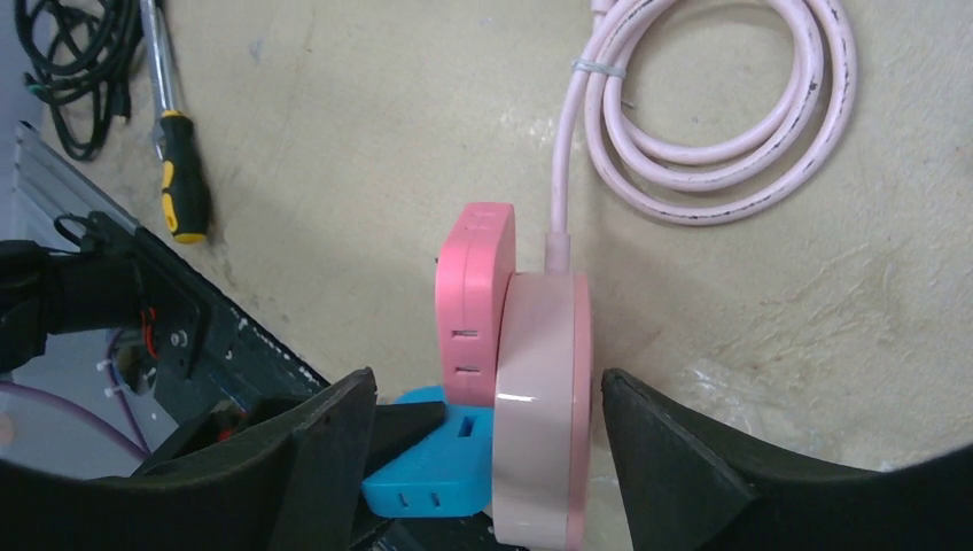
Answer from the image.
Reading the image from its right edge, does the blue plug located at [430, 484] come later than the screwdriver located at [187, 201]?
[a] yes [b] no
b
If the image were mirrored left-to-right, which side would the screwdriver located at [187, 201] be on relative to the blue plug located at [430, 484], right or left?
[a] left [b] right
b
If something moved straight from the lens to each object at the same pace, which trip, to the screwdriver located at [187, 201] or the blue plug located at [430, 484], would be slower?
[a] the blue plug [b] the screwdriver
b
